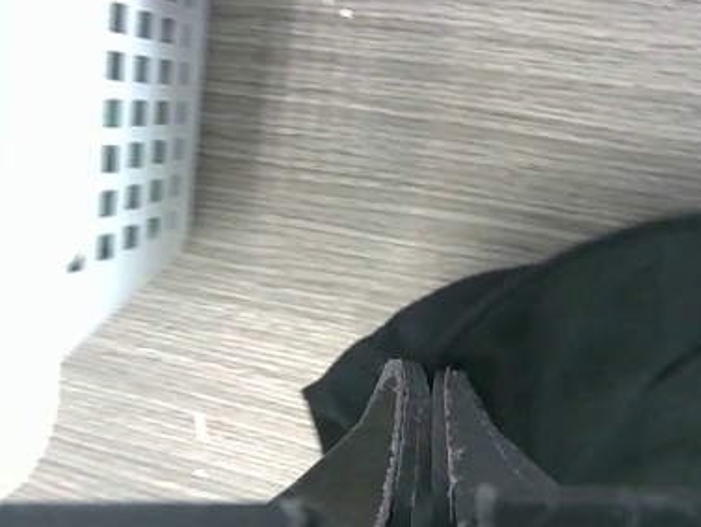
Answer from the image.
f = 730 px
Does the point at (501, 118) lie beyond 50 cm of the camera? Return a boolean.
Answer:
False
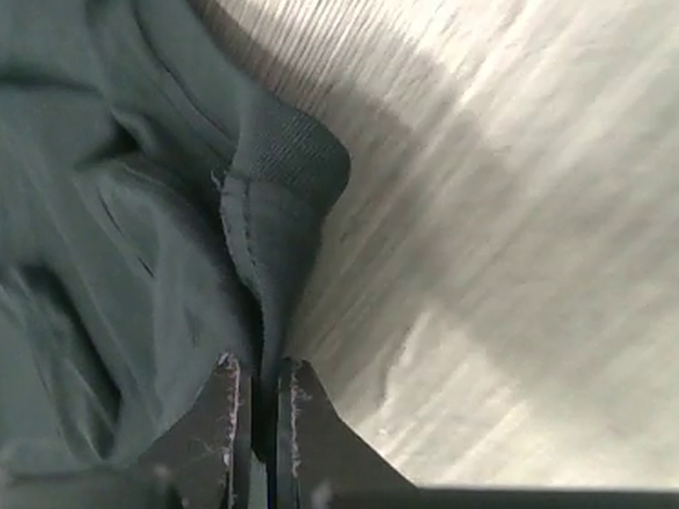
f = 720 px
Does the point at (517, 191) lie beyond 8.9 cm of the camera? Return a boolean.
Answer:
True
